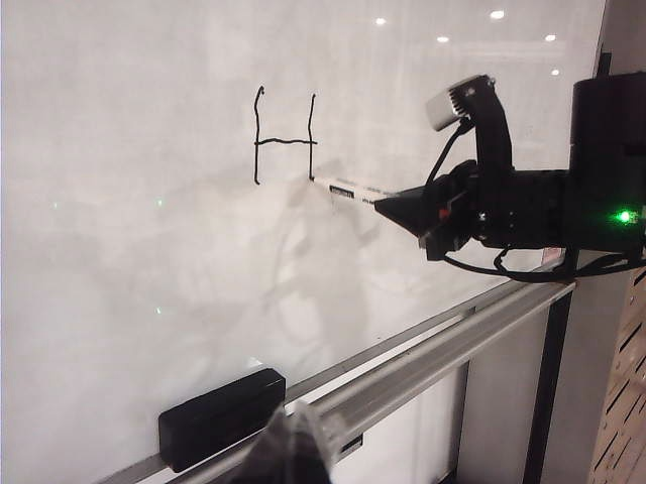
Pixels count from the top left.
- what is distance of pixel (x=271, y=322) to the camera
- ~47.6 cm
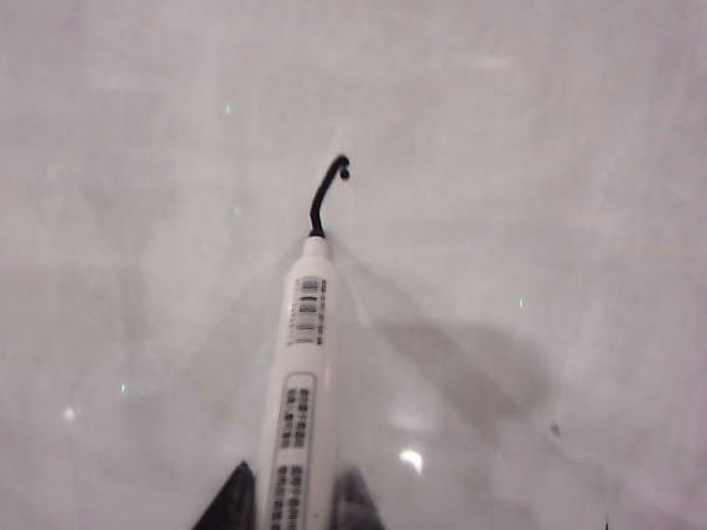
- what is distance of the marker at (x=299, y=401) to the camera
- ~11.4 cm
